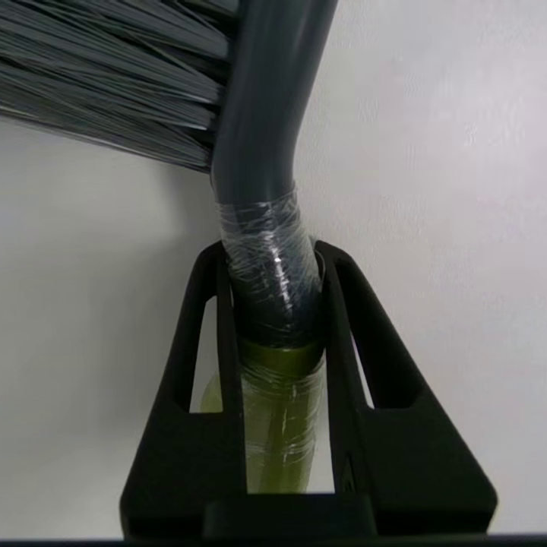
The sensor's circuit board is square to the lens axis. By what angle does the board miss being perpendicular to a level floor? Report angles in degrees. 72
